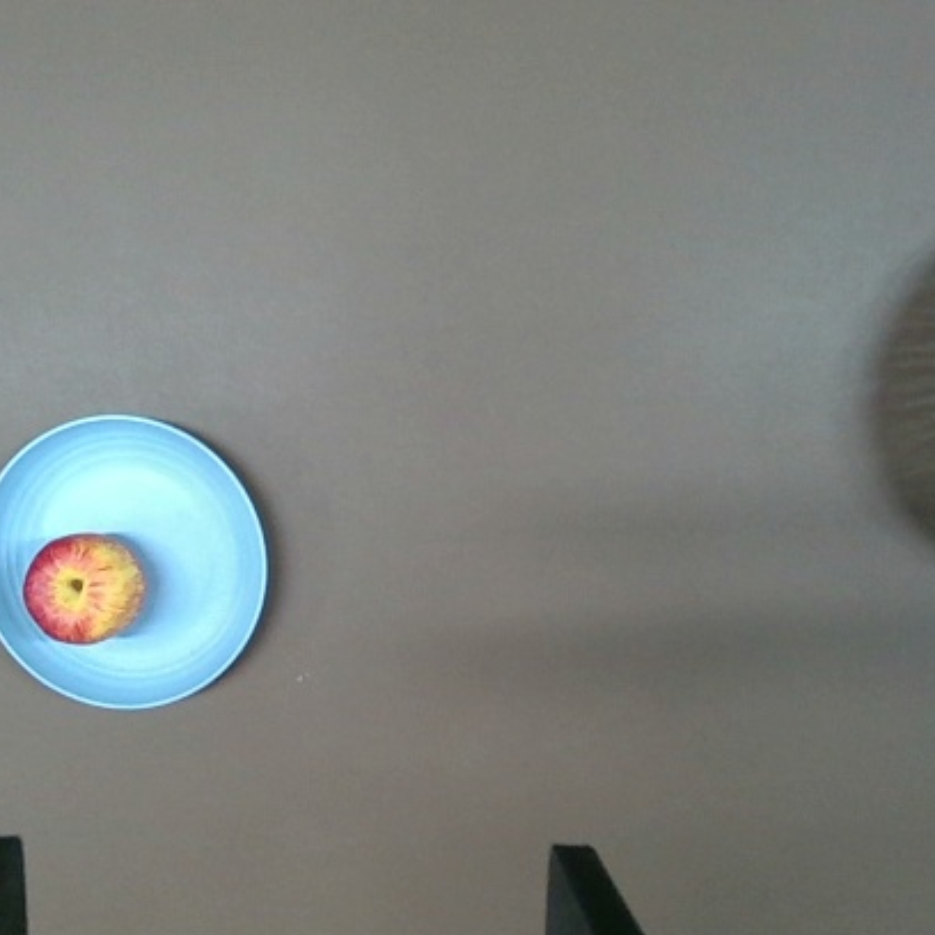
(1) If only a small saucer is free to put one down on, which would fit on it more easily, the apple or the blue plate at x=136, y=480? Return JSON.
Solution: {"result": "the apple"}
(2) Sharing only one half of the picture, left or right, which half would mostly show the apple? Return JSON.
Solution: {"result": "left"}
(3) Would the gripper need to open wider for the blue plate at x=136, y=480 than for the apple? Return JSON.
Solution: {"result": "yes"}
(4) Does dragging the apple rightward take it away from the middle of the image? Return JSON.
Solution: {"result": "no"}
